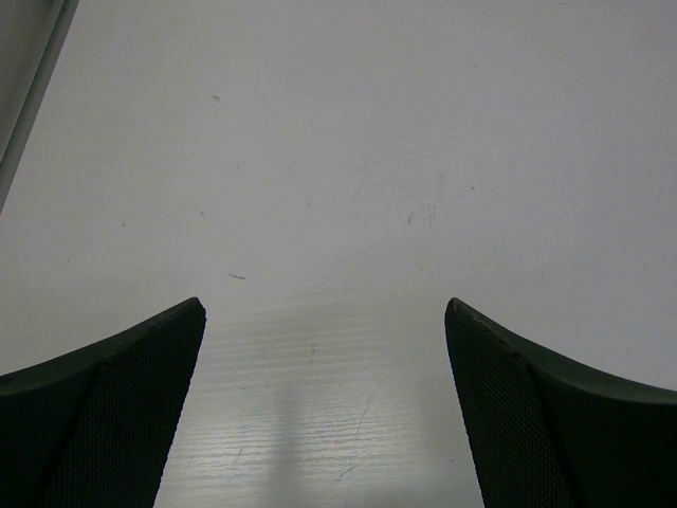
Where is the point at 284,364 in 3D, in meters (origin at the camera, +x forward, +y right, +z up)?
(0.224, -0.029, -0.057)

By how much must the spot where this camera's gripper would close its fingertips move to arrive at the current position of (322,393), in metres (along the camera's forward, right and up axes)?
(0.066, -0.002, -0.054)

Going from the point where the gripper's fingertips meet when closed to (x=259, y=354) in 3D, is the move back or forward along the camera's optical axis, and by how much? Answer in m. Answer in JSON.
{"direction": "forward", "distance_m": 0.078}

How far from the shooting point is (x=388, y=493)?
192 millimetres

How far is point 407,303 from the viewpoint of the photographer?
9.30 inches

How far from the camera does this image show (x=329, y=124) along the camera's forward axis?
0.307m

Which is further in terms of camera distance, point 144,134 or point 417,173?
point 144,134

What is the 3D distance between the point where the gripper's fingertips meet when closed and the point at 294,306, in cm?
9.3

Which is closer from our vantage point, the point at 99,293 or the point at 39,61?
the point at 99,293

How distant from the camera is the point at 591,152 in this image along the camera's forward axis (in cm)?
27.8

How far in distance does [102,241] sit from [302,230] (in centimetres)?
13.3

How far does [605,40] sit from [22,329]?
466 millimetres

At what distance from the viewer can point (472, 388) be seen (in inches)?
4.61

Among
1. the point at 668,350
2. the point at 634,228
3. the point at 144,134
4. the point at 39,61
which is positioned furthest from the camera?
the point at 39,61

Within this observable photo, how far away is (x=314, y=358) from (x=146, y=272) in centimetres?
12.0

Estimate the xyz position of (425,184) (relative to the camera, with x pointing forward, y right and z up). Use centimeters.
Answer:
(27.5, 5.8, 4.8)

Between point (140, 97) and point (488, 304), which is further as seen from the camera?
point (140, 97)

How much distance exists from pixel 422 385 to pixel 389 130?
0.180 meters

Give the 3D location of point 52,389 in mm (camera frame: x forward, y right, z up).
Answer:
(71, -50, -23)

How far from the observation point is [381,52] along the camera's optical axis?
0.343 meters

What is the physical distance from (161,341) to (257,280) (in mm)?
136

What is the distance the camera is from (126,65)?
0.361 meters

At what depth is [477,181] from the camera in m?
0.273

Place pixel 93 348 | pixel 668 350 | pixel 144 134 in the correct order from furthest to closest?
pixel 144 134 > pixel 668 350 > pixel 93 348

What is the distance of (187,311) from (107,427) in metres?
0.050

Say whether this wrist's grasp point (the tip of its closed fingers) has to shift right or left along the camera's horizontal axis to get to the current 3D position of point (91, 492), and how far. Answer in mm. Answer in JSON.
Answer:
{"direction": "left", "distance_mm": 44}

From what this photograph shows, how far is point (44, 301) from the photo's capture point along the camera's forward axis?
0.831 ft
